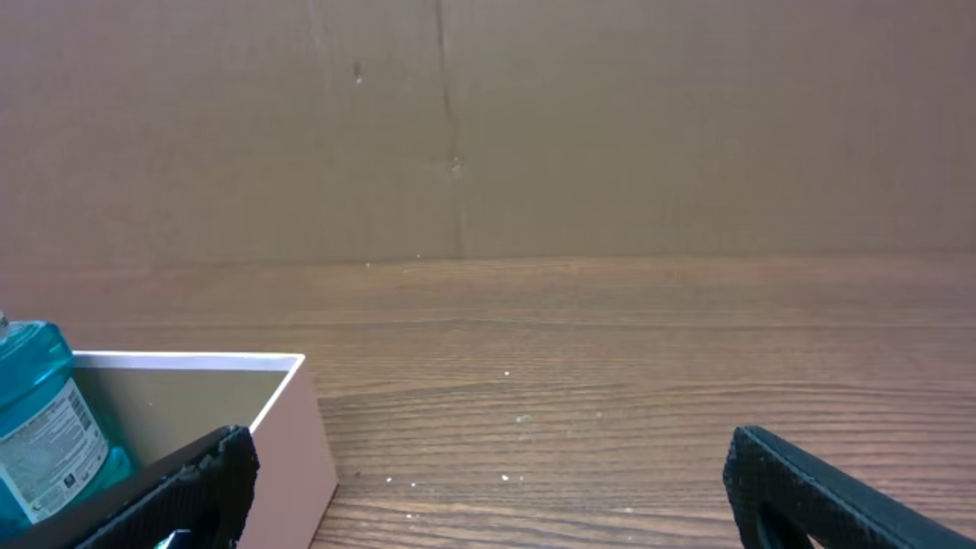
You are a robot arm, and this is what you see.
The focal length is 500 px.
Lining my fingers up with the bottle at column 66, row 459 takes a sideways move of 0.232 m to the left.
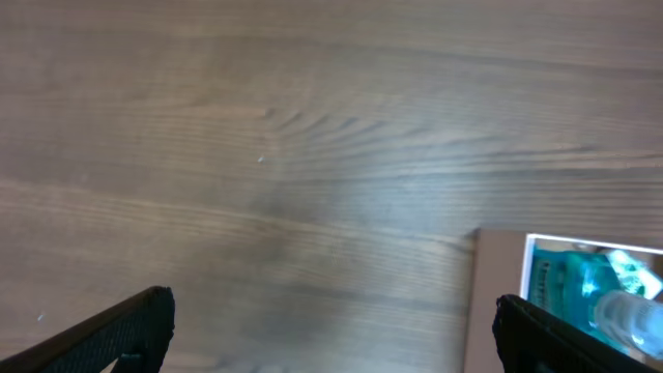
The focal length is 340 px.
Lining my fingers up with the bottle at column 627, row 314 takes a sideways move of 0.172 m to the right.
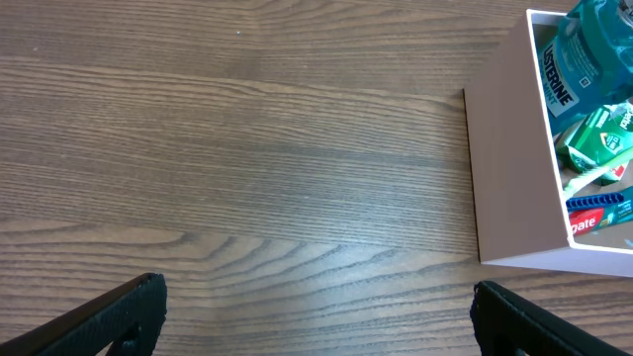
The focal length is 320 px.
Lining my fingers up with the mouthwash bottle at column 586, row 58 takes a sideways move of 0.180 m to the right.
